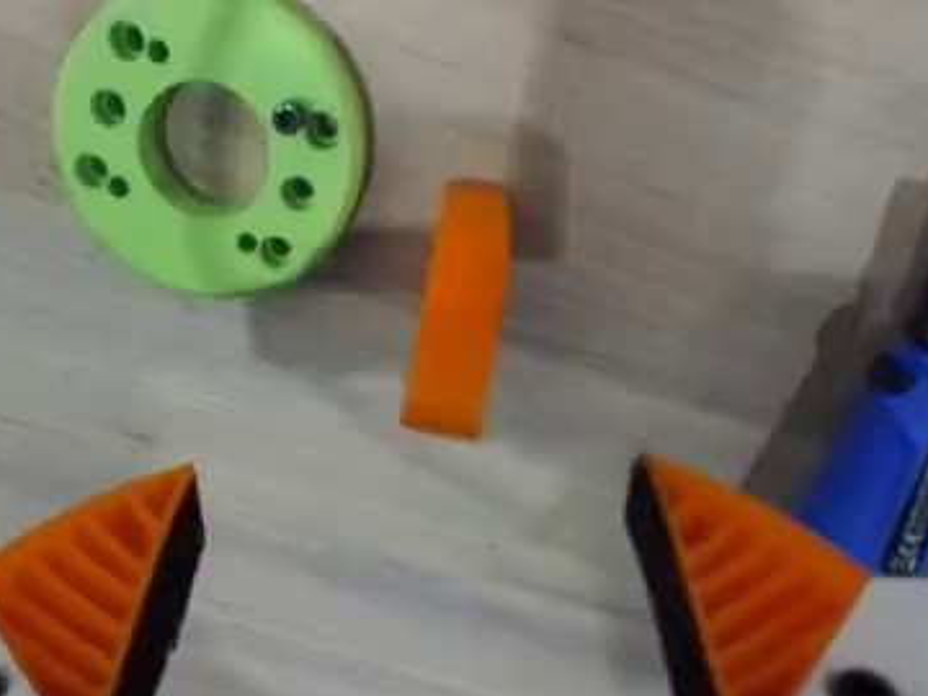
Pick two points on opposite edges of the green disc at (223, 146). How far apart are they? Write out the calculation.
True span ≈ 8.9 cm
Opposite edges: (55, 146), (367, 146)
Span in pixels = 367 − 55 = 312 px
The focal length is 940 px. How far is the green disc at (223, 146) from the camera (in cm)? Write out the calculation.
Depth = focal length × true span ÷ span in pixels = 940 × 8.9 ÷ 312 = 26.8 cm
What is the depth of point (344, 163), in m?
0.27
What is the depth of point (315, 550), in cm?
35.2
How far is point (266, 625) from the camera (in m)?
0.37
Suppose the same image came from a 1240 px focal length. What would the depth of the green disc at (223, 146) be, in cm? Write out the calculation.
Depth = focal length × true span ÷ span in pixels = 1240 × 8.9 ÷ 312 = 35.4 cm
